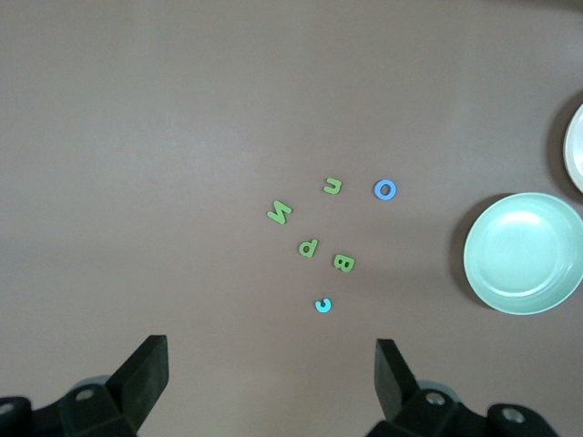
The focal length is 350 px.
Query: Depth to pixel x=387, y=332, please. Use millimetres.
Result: around 600 millimetres
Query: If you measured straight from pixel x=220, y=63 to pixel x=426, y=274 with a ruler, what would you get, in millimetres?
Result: around 481 millimetres
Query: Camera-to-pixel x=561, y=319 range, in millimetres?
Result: around 591 millimetres
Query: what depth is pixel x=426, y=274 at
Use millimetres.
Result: around 588 millimetres
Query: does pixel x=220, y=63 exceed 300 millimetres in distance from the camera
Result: yes
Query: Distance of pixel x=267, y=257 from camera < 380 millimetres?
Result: no
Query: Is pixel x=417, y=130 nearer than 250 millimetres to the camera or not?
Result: no
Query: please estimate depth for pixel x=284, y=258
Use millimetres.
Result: around 590 millimetres
